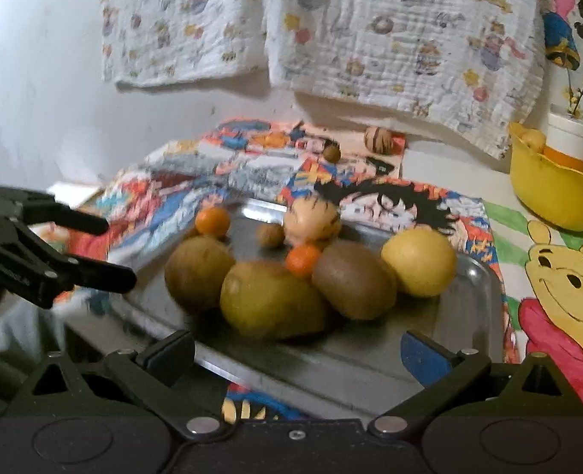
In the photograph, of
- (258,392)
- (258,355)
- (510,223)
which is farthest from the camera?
(510,223)

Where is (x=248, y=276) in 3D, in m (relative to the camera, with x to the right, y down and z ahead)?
(-0.027, 0.025, 0.200)

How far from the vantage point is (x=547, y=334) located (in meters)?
0.203

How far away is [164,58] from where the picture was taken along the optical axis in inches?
24.14

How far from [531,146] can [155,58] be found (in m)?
0.776

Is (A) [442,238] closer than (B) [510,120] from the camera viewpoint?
Yes

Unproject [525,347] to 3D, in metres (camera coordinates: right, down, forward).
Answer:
(0.187, 0.085, 0.193)

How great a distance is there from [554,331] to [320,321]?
220 mm

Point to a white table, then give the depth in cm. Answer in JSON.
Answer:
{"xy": [456, 175], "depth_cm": 46.2}

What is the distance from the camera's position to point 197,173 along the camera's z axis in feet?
1.448

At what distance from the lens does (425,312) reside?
0.766 feet

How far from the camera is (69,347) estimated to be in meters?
0.201

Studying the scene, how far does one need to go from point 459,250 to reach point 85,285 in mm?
309

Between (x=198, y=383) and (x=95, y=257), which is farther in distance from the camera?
(x=95, y=257)

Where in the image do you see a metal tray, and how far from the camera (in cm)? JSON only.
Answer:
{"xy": [473, 299], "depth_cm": 23.9}

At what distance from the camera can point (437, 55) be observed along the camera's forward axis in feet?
1.357

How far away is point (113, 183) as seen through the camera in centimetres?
41.8

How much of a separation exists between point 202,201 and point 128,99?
590 mm

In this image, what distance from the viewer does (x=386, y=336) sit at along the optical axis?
21.7cm

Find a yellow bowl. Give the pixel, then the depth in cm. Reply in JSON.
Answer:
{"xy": [559, 192], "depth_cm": 30.0}
